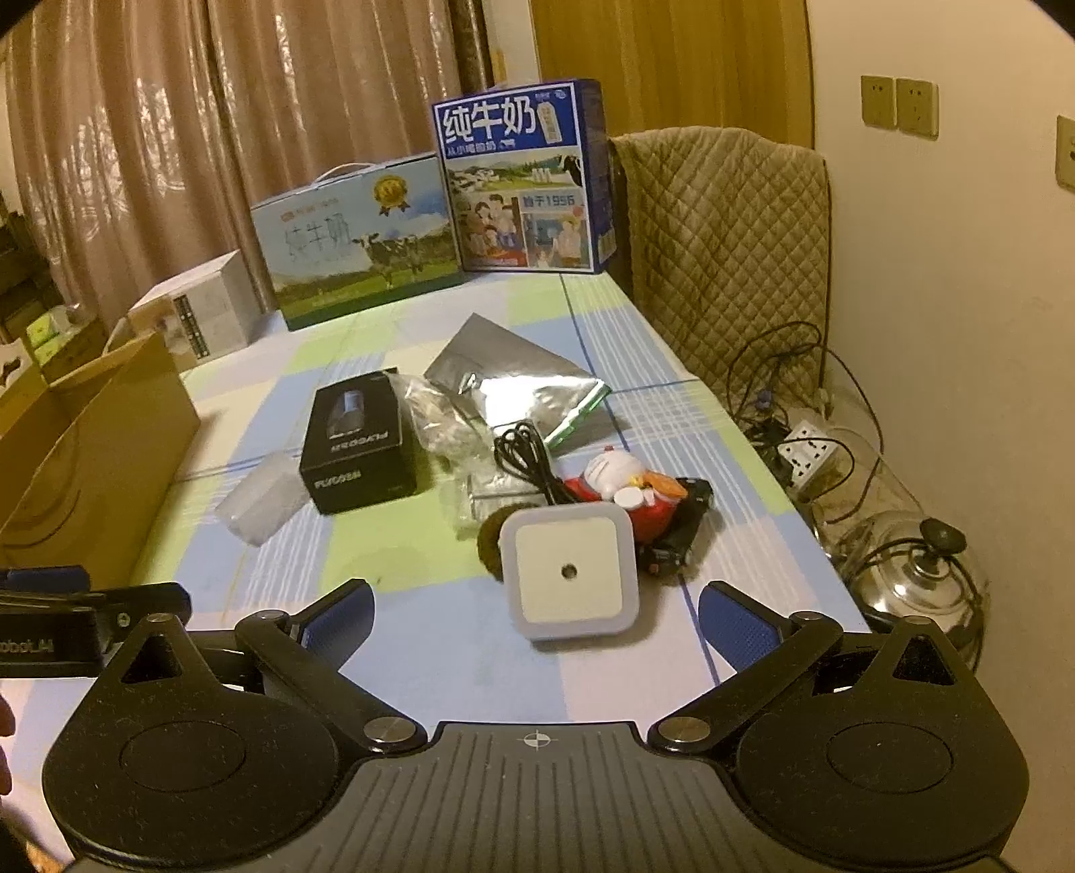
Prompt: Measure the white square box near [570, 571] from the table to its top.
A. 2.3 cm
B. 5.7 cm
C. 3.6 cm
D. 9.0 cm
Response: B. 5.7 cm

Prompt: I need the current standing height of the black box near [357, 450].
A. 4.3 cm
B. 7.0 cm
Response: A. 4.3 cm

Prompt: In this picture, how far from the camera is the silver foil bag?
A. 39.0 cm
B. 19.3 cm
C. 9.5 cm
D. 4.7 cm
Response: A. 39.0 cm

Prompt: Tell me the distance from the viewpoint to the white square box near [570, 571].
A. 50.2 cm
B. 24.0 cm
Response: B. 24.0 cm

